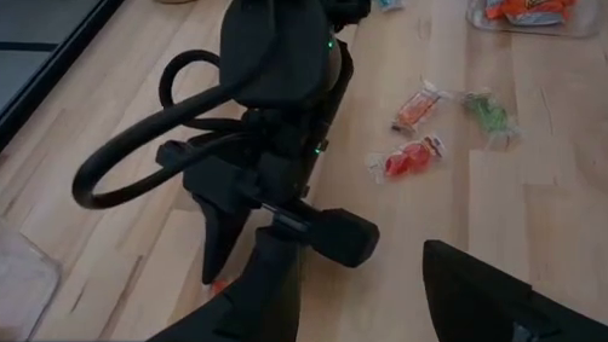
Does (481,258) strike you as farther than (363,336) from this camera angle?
Yes

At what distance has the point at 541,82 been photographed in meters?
0.404

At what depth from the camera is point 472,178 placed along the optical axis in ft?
1.145

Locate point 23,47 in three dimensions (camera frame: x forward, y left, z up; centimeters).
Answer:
(224.9, 154.4, 67.9)

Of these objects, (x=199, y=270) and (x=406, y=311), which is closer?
(x=406, y=311)

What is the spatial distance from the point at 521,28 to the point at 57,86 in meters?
0.590

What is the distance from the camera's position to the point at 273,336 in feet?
0.236

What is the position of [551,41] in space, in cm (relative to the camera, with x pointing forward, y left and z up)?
(43.7, -28.1, 14.7)

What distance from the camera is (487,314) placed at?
0.068 meters

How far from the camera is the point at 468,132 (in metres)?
0.381

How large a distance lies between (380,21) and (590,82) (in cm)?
25.0

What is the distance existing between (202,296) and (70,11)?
2.663 meters

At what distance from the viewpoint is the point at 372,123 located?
0.408 m

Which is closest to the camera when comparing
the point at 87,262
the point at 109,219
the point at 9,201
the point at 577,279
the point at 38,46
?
the point at 577,279

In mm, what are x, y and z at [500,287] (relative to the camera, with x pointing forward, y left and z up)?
(73, -38, -23)

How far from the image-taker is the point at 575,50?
1.389 feet

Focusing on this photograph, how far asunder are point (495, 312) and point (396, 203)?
285 millimetres

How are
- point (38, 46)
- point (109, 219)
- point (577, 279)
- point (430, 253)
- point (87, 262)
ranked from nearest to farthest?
point (430, 253), point (577, 279), point (87, 262), point (109, 219), point (38, 46)

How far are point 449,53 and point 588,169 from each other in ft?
0.645

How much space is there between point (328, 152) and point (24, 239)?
0.311 metres

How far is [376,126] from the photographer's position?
1.327 feet

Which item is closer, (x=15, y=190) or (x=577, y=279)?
(x=577, y=279)

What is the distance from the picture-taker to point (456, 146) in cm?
37.3
